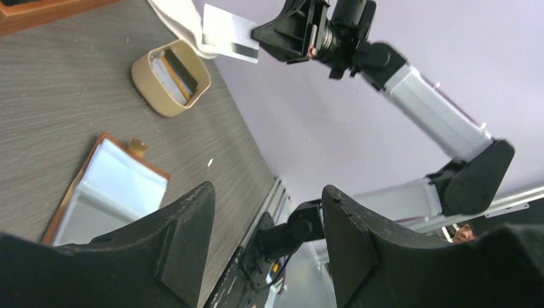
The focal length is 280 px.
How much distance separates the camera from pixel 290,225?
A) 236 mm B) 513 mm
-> B)
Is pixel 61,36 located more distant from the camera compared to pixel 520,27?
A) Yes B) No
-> B)
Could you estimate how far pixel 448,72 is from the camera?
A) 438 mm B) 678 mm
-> B)
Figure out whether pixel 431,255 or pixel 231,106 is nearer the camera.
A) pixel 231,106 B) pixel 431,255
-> B)
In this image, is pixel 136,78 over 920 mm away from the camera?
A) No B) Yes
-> A)
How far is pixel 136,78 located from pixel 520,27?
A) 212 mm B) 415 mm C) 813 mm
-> C)
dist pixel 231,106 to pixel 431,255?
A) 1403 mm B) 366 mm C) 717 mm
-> C)
